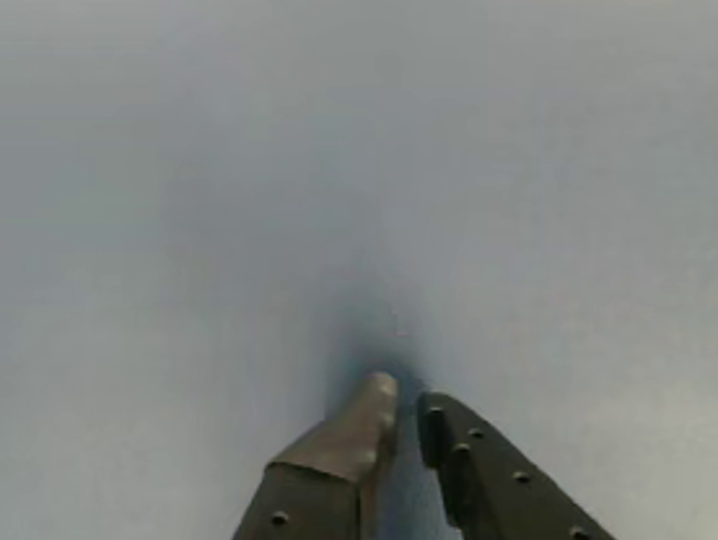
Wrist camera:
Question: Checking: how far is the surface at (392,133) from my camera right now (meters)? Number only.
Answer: 0.120

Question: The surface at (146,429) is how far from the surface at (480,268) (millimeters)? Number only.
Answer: 70

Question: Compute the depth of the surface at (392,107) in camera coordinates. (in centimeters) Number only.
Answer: 12.0

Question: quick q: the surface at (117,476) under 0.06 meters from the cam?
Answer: Nope

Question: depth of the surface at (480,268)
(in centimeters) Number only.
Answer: 12.1

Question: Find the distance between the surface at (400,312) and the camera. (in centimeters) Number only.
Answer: 12.1

